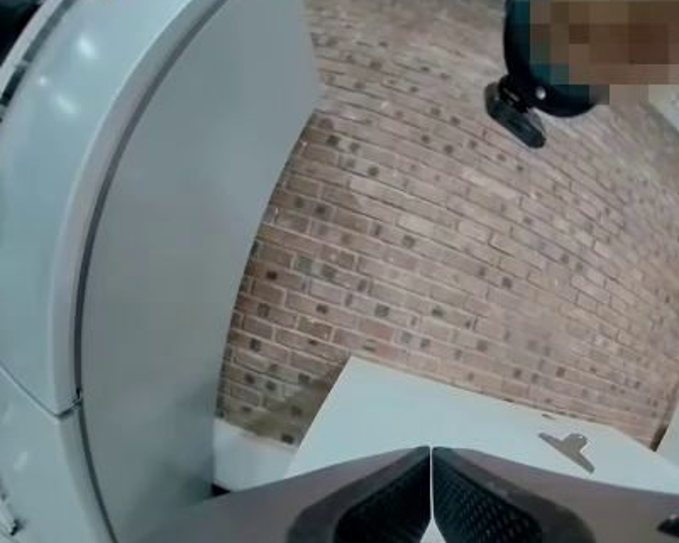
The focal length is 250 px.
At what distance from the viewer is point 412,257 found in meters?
0.777

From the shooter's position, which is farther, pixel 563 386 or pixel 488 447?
pixel 563 386

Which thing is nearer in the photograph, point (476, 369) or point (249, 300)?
point (476, 369)

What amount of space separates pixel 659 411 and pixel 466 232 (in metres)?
1.468

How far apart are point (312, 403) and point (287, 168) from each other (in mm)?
762

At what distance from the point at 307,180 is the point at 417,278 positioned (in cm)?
46.7

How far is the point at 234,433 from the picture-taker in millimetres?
812

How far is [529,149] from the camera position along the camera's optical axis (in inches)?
29.20

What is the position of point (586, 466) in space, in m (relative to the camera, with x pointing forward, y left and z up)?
(0.282, -0.527, -0.429)

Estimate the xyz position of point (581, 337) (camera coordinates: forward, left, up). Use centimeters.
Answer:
(65.0, -88.8, -21.4)

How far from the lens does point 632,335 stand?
0.598 m

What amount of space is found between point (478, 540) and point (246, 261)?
0.803m

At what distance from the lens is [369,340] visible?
0.777 meters

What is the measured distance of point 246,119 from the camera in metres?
0.542

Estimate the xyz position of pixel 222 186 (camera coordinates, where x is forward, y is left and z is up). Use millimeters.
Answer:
(565, 252, 182)

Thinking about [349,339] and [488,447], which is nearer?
[488,447]

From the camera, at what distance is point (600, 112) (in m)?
0.700

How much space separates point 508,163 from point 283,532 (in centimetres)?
101.9

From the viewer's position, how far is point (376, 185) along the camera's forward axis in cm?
81.1

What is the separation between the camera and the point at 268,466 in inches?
28.87

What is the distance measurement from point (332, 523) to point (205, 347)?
2.393 feet
